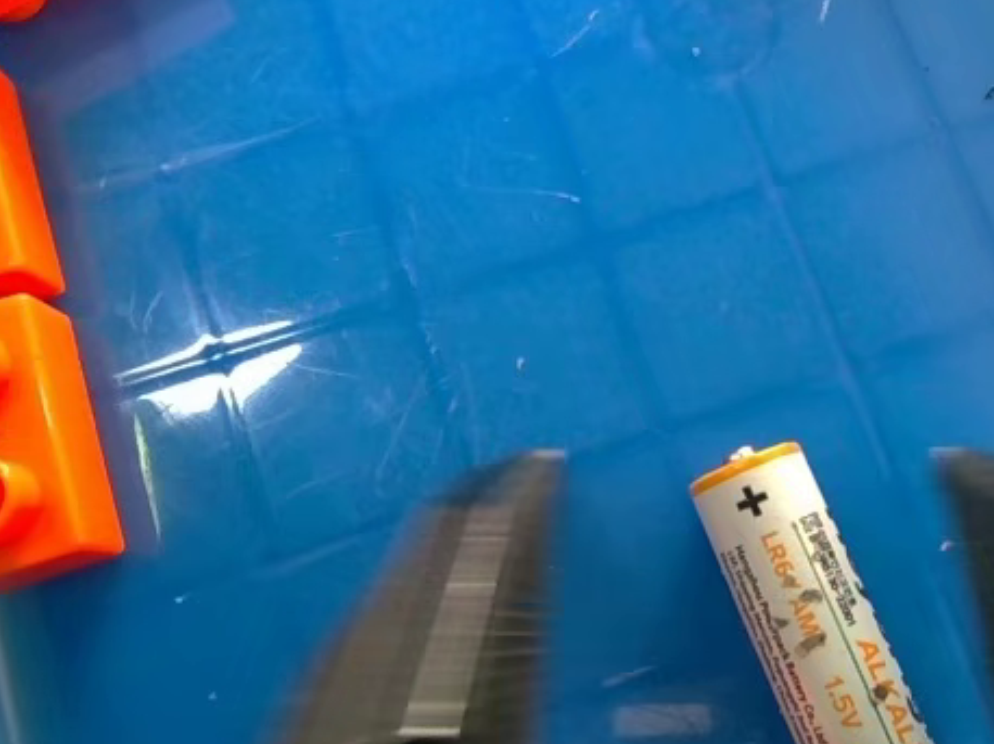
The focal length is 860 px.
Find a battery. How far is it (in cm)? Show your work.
Location: (854, 716)
Edge pixels: (776, 694), (887, 645)
Size in the image = √((887 − 776)² + (694 − 645)²) = 121 px
Actual size ≈ 1.4 cm
Distance = focal length × actual size / size in the image = 860 × 1.4 / 121 = 10.0 cm
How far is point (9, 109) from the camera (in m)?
0.121
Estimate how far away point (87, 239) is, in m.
0.122
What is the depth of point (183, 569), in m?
0.113
